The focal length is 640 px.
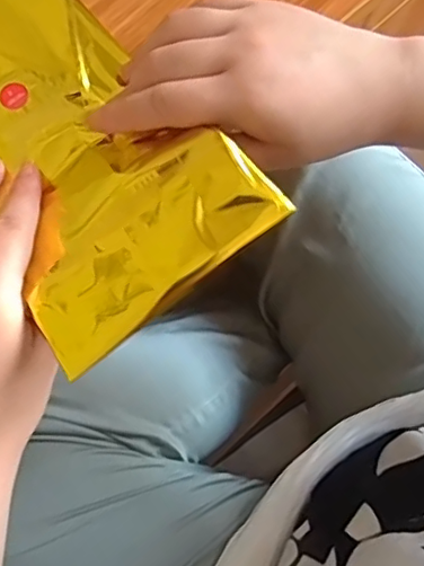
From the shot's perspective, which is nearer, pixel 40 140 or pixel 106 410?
pixel 40 140

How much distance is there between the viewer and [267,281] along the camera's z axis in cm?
54.8

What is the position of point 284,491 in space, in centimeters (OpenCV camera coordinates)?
(5.3, 15.2, 48.1)

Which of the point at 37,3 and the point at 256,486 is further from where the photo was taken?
the point at 256,486

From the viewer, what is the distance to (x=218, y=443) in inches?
21.93

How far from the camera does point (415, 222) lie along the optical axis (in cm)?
50.2

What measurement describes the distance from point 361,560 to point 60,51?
0.322 meters

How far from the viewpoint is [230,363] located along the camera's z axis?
0.554m

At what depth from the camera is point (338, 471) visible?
18.69 inches

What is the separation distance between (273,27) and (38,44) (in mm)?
131

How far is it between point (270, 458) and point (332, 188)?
274mm

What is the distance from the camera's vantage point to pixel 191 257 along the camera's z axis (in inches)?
11.27

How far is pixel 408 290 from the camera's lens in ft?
1.644

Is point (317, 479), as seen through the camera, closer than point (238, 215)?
No

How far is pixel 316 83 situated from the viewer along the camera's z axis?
296 millimetres

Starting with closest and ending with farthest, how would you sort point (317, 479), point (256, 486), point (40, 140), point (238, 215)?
point (238, 215), point (40, 140), point (317, 479), point (256, 486)

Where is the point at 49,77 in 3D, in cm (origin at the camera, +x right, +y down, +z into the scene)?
(-8.9, -11.3, 33.8)

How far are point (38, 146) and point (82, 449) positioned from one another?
0.780ft

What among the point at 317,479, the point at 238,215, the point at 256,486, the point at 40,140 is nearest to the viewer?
the point at 238,215

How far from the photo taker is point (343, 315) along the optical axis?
51.7 centimetres

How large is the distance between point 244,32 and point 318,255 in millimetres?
251

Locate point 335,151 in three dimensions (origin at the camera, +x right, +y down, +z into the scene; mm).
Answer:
(63, -68, 320)

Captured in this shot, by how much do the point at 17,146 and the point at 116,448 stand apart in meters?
0.249
